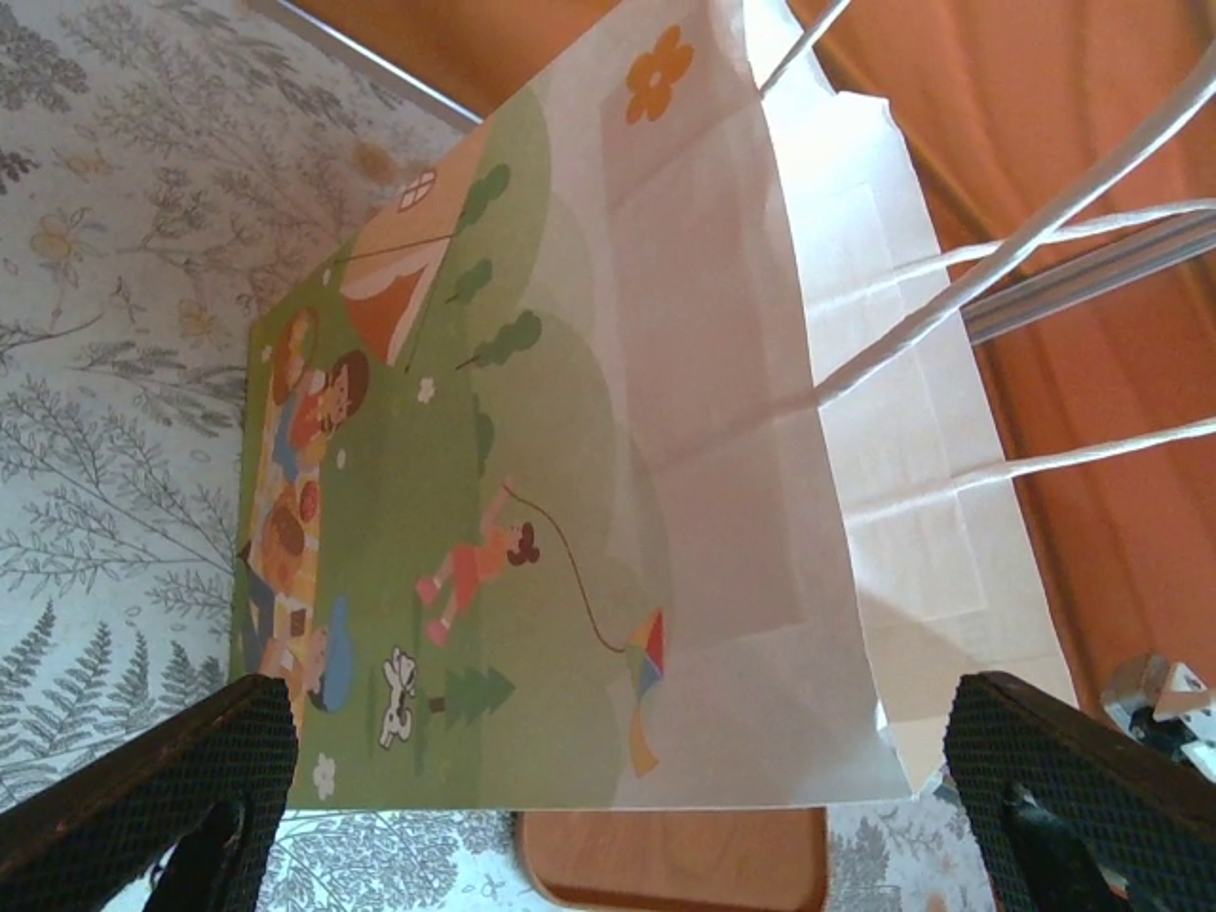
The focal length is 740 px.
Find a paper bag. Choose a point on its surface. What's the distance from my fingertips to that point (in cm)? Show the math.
Where the fingertips would meet: pixel (622, 709), depth ≈ 9.6 cm
Paper bag: pixel (546, 574), depth ≈ 18.1 cm
Forward = object depth − fingertip depth = 18.1 − 9.6 = 8.5 cm
Right of the fingertips ≈ -1.7 cm
Down from the fingertips ≈ -0.3 cm
Total distance = √(forward² + right² + down²) = √(8.5² + (-1.7)² + (-0.3)²) = 8.7 cm
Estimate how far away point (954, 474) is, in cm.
22.4
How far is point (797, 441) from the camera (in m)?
0.138
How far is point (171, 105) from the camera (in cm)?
35.2
